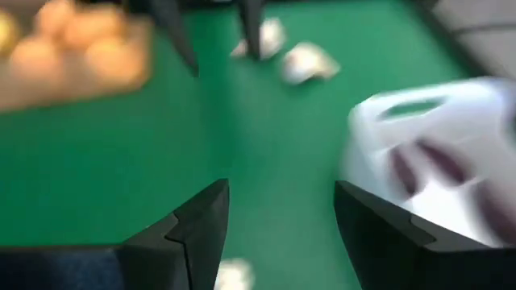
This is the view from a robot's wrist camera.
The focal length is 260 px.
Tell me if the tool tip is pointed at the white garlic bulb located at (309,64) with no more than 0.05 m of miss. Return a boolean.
False
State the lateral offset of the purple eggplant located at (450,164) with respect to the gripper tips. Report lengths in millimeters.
175 mm to the right
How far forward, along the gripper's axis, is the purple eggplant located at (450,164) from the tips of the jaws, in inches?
5.2 in
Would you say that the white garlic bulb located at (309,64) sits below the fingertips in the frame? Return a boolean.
False
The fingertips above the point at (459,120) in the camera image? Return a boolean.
False
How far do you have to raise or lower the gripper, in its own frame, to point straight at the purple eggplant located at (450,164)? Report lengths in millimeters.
49 mm down
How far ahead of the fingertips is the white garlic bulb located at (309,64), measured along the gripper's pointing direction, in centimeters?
24.3 cm
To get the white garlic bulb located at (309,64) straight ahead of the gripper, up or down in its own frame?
Up
